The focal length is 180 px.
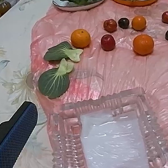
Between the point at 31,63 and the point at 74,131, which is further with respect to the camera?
the point at 31,63

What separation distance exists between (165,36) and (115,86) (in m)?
0.19

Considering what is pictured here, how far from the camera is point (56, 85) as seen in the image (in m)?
0.32

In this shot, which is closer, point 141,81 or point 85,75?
point 141,81

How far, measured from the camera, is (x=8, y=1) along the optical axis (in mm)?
1524

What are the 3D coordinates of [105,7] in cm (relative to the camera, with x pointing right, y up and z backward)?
(6.0, 23.1, -49.0)

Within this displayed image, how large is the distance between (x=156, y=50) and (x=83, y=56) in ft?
0.51

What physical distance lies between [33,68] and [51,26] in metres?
0.15

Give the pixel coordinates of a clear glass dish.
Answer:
(109, 145)

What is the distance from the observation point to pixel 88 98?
0.30 m

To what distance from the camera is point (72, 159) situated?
0.23 metres

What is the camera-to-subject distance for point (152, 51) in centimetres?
34.3

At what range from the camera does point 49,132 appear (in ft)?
0.87

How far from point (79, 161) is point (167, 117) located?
143 mm

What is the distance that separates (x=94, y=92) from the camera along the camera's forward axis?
0.993ft

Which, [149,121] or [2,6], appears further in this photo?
[2,6]

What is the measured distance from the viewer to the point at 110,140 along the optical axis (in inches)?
9.64

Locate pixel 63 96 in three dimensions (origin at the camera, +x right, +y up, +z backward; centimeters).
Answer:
(-3.6, -2.2, -30.7)
